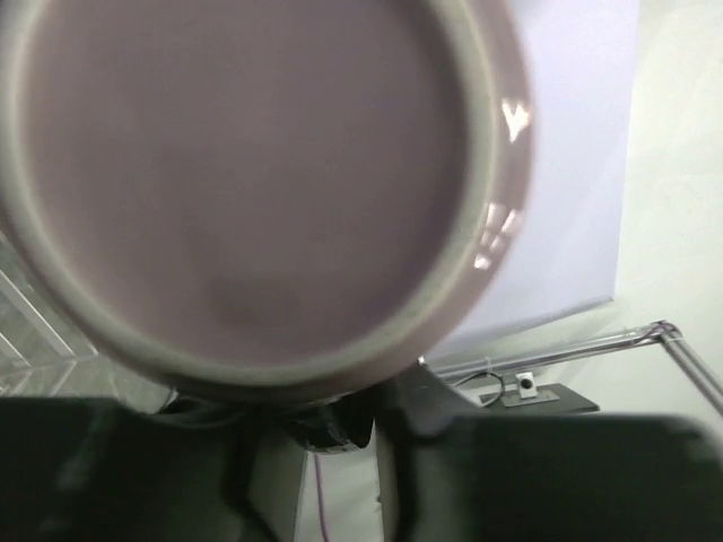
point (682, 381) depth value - 46 inches
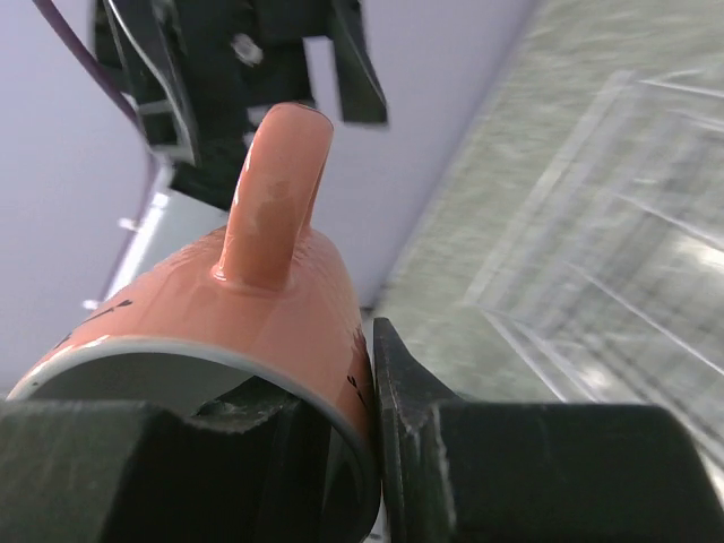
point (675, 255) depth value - 17 inches
